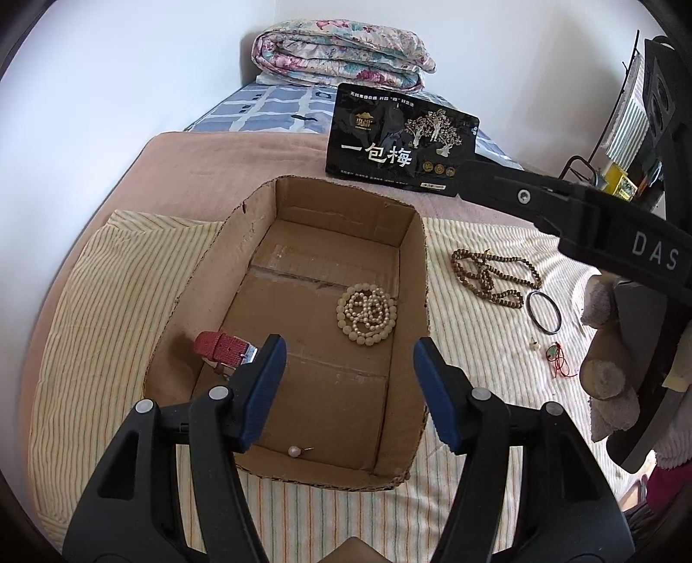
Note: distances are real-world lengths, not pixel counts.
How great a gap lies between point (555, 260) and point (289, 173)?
1.590 ft

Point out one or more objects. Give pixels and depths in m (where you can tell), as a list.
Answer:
- pearl necklace [366,312]
- black snack bag [402,143]: 0.369 m
- single pearl stud [294,451]: 0.159 m
- folded floral quilt [341,56]: 0.795 m
- red-strapped watch [220,349]: 0.146 m
- black bangle [544,312]

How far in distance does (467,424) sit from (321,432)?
14.6 centimetres

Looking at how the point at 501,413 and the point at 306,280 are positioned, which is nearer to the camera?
the point at 501,413

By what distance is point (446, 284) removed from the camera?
29.4 centimetres

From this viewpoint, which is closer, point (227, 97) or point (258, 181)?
point (258, 181)

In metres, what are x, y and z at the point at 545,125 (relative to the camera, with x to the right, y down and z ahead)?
(1.480, -1.100, 1.343)

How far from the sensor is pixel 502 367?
23.5cm

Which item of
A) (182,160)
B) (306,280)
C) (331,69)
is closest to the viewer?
(306,280)

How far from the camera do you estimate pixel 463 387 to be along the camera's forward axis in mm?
79

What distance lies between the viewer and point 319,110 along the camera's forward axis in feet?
2.09

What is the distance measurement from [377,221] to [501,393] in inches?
9.03

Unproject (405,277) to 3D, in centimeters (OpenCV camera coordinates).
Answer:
(5.7, 0.4, 26.0)

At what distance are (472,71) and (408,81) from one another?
72.8 centimetres

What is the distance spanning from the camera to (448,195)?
42.9cm

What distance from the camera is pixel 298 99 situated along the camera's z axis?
0.71 meters

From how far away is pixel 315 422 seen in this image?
0.18 metres

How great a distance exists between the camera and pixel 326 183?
10.76 inches
